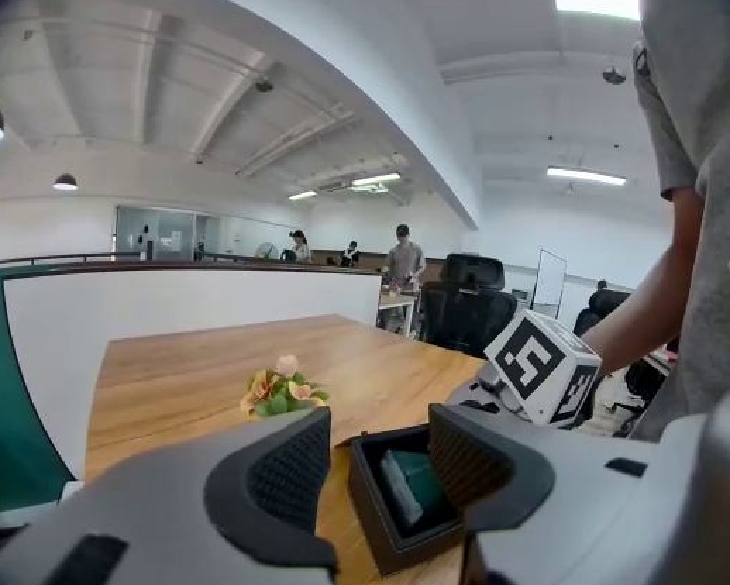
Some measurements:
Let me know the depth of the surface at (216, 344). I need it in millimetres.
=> About 588 millimetres from the camera.
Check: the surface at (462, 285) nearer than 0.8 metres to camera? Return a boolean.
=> False
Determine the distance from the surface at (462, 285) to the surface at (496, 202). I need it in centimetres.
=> I get 397.9 centimetres.
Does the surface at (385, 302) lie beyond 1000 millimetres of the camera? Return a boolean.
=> True
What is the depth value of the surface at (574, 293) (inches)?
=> I'd estimate 117.3 inches.
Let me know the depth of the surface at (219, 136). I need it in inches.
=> 135.0 inches or so.
